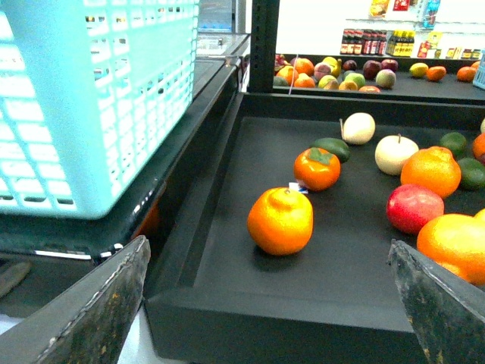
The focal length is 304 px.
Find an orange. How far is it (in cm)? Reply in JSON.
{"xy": [280, 220], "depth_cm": 41.8}
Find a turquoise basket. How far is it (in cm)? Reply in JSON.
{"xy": [92, 100], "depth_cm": 19.1}
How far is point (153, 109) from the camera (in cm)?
31.4
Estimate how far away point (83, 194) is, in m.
0.22
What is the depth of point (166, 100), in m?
0.35
